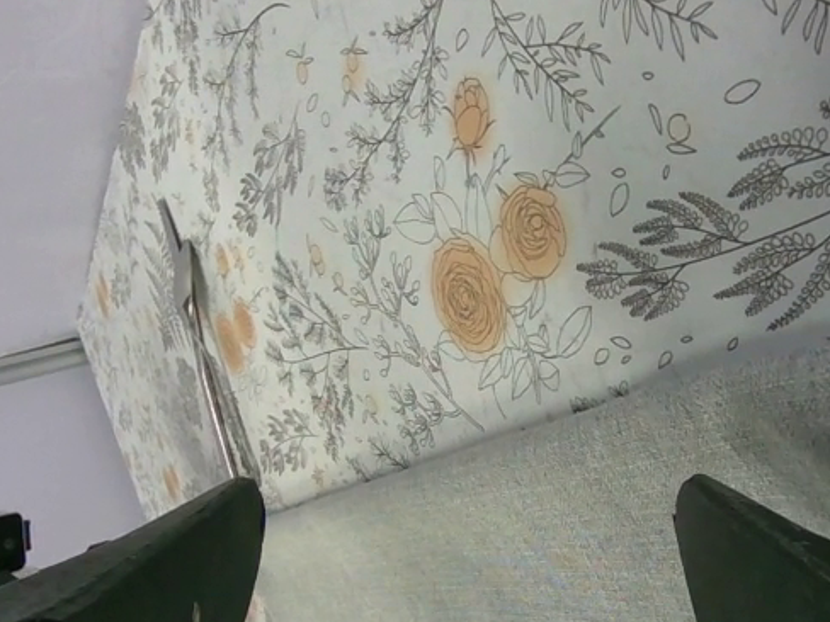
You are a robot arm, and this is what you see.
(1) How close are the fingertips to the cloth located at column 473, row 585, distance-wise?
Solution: 6.0in
